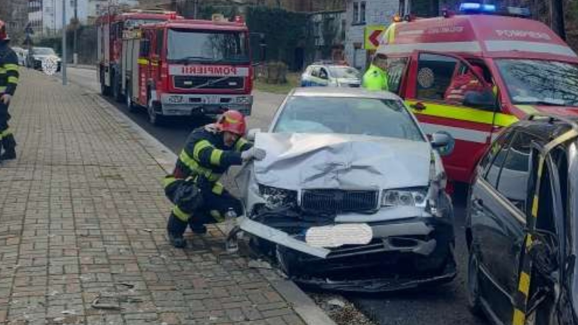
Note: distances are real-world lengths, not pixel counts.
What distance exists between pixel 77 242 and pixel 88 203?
1802 millimetres

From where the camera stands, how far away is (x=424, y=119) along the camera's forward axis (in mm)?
10305

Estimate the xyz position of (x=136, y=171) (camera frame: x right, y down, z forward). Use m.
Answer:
(-2.18, 0.13, 11.39)

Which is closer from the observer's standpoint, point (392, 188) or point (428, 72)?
point (392, 188)

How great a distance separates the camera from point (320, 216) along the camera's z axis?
241 inches

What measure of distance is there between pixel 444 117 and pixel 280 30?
155 feet

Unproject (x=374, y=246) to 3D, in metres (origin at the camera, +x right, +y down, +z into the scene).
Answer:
(0.65, 0.63, 5.97)

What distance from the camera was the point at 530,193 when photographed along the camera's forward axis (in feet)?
14.8

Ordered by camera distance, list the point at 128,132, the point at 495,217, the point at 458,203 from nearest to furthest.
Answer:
the point at 495,217, the point at 458,203, the point at 128,132

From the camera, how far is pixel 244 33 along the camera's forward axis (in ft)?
60.4

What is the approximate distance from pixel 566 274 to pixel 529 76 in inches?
240

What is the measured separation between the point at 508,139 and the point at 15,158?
8.39 meters

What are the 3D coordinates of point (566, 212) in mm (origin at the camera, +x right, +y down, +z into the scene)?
(1385, 251, 3935)

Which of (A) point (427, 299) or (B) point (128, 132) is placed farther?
(B) point (128, 132)

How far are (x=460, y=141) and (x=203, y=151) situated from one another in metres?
3.86

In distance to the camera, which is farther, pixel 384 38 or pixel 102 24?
pixel 102 24

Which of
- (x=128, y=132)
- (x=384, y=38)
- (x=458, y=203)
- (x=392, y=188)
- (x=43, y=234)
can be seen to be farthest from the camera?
(x=128, y=132)

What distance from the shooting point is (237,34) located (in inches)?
723

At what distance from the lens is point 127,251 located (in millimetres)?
6893

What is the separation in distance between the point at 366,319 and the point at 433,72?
543 cm

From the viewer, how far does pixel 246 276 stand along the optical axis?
633cm

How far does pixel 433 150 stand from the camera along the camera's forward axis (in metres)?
7.17

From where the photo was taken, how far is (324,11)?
56369 millimetres
